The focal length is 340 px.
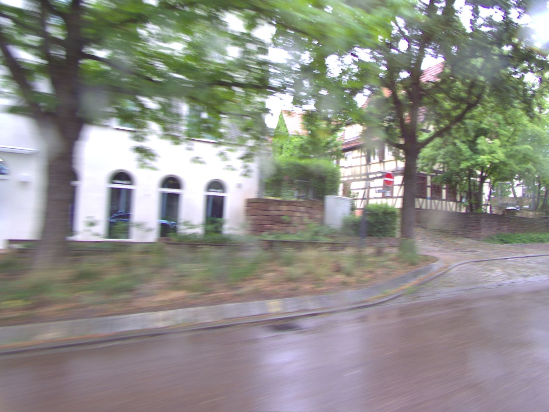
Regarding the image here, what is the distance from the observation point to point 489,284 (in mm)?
7414

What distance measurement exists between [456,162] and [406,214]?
1117cm

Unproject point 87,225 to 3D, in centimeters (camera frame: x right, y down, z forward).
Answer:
(-641, 65, 1159)

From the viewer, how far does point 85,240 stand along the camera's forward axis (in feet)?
32.7

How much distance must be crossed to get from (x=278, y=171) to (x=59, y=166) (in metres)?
9.02

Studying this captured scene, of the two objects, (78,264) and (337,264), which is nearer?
(78,264)

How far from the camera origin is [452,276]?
27.0ft

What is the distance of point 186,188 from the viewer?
511 inches

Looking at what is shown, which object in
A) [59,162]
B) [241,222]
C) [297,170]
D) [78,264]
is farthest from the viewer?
[297,170]

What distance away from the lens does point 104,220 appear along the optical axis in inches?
469

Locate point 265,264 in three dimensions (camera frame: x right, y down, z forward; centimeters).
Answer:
(-17, 110, 664)

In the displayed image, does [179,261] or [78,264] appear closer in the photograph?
[78,264]

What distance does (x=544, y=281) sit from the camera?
25.4ft

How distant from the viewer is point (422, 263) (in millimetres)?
8770

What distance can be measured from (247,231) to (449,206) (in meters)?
16.9

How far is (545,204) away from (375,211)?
889 inches

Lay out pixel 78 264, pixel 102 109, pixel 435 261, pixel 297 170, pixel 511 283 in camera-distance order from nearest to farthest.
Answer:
1. pixel 78 264
2. pixel 102 109
3. pixel 511 283
4. pixel 435 261
5. pixel 297 170

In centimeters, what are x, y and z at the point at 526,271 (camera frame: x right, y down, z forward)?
(680, 169, 909)

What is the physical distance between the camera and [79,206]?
11.4m

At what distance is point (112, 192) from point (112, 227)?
120cm

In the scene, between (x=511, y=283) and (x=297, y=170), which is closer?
(x=511, y=283)

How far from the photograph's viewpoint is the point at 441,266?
922 centimetres

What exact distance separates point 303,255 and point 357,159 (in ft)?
66.2
